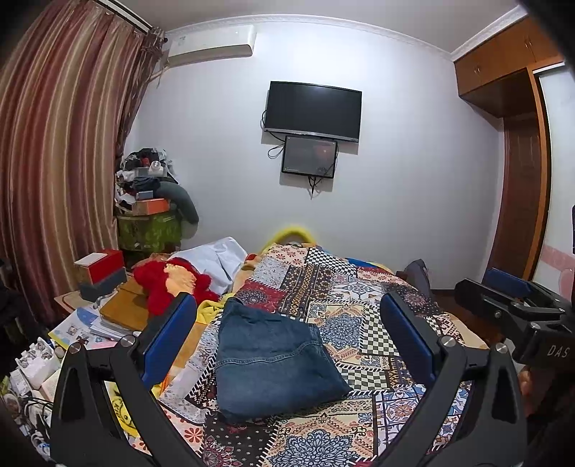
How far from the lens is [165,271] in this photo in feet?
2.246

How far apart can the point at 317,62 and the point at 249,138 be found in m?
0.911

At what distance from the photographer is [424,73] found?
1.388 m

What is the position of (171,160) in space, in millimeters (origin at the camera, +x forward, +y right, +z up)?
(1762, -1076, 656)

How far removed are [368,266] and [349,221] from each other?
793 mm

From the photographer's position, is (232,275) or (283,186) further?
(283,186)

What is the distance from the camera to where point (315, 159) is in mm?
1617

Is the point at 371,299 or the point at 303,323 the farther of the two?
the point at 371,299

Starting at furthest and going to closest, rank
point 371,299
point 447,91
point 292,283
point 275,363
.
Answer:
point 447,91, point 292,283, point 371,299, point 275,363

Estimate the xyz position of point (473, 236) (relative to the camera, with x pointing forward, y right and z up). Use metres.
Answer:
(1.716, 1.941, -0.054)

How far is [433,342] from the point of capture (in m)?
0.071

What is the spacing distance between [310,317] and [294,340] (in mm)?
196

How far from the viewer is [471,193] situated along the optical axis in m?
1.621

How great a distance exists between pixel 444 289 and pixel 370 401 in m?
2.205

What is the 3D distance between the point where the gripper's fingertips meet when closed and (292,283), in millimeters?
735

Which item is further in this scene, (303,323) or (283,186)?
(283,186)

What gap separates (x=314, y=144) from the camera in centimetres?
158.9

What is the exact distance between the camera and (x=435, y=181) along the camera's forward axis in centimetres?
163.8

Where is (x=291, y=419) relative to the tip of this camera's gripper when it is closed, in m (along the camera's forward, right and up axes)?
(0.165, 0.005, -0.311)

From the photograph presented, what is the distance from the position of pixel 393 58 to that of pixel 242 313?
227.4 centimetres

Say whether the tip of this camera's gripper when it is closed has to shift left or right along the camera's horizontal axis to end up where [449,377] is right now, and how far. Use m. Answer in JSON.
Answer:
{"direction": "right", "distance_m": 0.057}

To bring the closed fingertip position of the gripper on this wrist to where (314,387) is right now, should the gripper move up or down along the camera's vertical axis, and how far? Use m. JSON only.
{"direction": "down", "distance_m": 0.237}

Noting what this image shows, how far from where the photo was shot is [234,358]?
0.393m

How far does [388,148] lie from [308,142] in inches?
26.79

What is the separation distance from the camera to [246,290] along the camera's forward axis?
751 millimetres

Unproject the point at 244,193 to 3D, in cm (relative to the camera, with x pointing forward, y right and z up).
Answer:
(179.9, -36.6, 31.4)

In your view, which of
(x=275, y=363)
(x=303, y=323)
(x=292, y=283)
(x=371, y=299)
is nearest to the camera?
(x=275, y=363)
